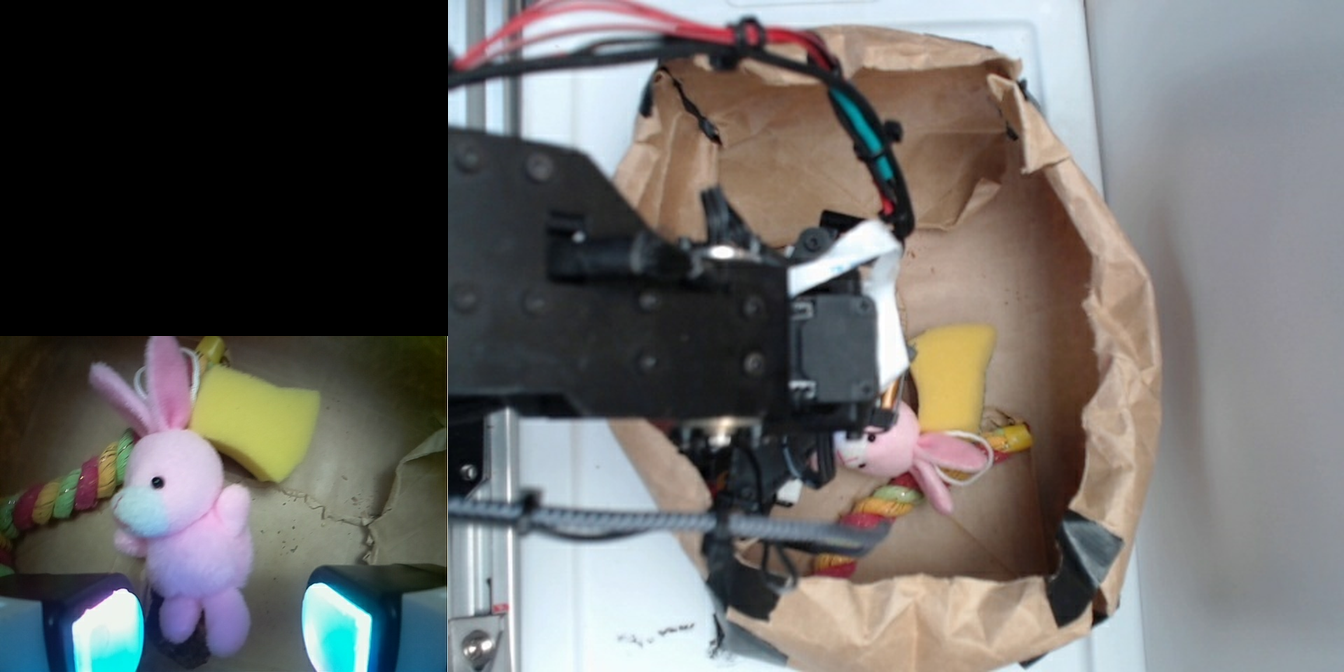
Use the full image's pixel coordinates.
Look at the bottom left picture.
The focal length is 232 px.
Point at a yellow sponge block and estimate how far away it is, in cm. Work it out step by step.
Position in the image: (254, 424)
Endpoints: (241, 464), (264, 381)
Size in pixels = √((264 - 241)² + (464 - 381)²) = 86 px
Real size ≈ 3.4 cm
Depth = focal length × real size / size in pixels = 232 × 3.4 / 86 = 9.2 cm
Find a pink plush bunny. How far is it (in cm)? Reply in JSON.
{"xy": [185, 539], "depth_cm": 7.9}
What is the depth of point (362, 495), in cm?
12.2
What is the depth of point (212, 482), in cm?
7.9
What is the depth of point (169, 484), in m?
0.074
